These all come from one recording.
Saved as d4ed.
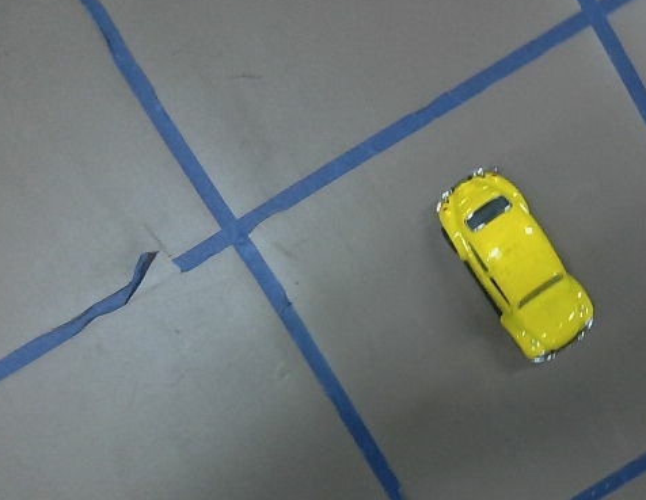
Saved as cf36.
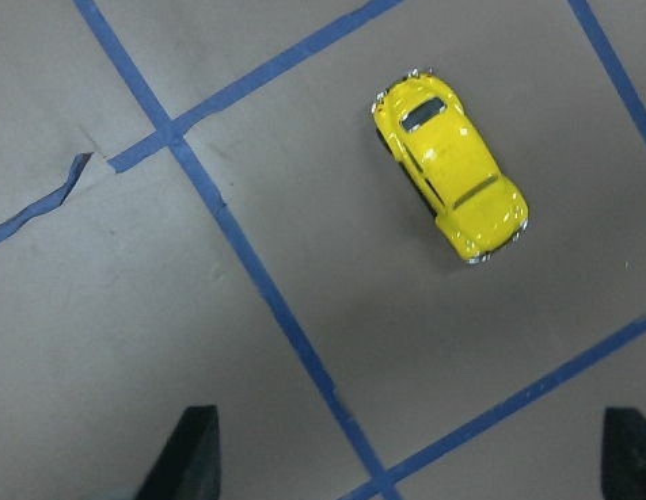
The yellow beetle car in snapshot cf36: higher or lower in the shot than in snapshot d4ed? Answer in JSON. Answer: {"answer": "higher"}
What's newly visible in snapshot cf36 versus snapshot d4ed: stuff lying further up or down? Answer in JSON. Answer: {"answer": "down"}
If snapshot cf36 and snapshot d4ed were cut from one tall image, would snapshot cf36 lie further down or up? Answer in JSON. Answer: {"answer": "down"}
